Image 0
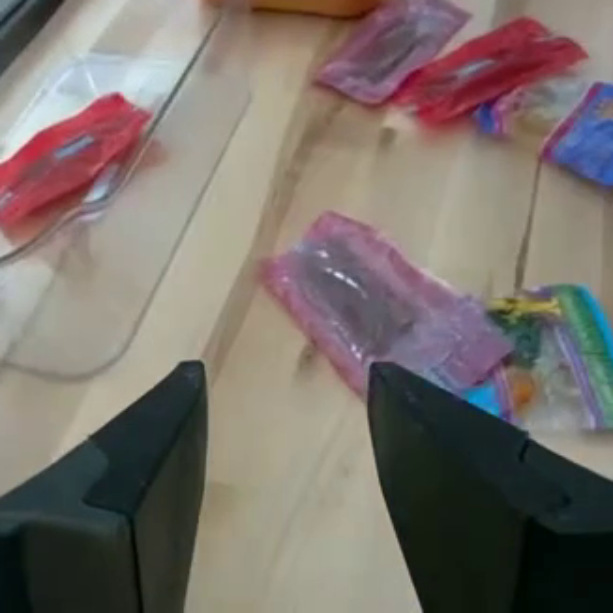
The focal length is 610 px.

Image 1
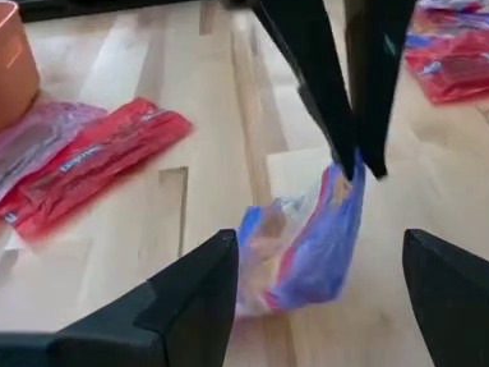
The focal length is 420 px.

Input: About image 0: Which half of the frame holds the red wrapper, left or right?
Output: Right.
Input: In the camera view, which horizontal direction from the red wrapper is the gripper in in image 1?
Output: Right.
